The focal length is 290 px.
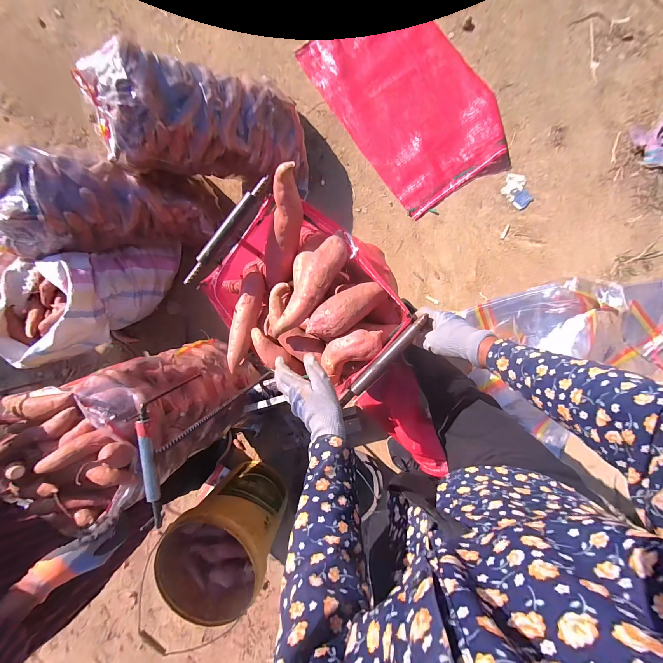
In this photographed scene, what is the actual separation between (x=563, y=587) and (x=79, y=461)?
25.45 inches

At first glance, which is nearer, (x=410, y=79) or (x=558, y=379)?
(x=558, y=379)

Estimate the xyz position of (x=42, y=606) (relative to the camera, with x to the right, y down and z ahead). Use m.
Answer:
(-0.448, 0.425, 0.443)

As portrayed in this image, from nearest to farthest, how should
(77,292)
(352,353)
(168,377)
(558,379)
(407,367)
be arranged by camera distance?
(558,379), (352,353), (168,377), (77,292), (407,367)

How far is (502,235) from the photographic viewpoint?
3.441 feet

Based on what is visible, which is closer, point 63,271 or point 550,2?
point 63,271

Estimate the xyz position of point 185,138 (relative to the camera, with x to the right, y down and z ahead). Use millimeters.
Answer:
(-389, -513, 761)

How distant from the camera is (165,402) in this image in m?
0.62

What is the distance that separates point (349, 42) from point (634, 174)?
1150 millimetres

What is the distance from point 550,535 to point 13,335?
4.168 feet

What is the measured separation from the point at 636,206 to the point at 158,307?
1.83m

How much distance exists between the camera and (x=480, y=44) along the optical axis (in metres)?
1.07

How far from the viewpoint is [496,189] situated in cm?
105.1

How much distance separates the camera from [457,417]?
56.6 centimetres

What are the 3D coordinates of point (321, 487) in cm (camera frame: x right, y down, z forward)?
(-1.1, 17.3, 31.7)

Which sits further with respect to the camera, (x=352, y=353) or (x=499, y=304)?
(x=499, y=304)

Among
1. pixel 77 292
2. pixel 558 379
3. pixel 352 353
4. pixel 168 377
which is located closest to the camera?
pixel 558 379

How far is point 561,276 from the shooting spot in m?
1.01

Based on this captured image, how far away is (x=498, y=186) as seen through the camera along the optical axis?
1053mm

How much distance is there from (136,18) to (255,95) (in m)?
0.93

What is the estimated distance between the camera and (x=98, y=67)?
645 mm

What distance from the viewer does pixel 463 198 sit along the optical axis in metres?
1.05

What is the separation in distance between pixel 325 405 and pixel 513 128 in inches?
50.65
